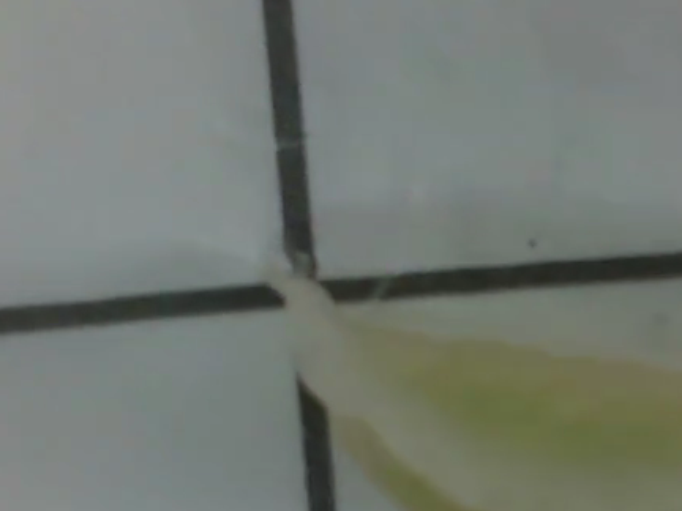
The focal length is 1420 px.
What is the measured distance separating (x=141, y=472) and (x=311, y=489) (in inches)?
0.65

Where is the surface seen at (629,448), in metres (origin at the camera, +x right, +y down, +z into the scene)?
(0.028, 0.019, 0.137)

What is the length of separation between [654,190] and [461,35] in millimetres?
24

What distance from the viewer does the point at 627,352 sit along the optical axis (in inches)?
5.42

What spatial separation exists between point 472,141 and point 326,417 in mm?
30

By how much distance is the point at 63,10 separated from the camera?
0.135m

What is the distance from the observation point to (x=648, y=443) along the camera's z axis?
0.137 meters

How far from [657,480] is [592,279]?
2.1 centimetres

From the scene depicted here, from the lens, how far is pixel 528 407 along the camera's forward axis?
13.7 cm

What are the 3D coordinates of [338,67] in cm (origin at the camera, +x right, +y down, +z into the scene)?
(0.0, -1.8, 13.6)

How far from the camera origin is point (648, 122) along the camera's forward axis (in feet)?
0.449

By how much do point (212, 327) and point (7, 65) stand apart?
0.030 m

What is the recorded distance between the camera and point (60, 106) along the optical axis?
136 millimetres

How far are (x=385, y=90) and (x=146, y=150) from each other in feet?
0.076

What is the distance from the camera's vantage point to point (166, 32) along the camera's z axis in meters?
0.135

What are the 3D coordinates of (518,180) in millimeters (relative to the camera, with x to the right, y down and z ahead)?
(17, -7, 137)

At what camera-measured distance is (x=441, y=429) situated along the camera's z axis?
0.136 m

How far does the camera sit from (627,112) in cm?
13.7
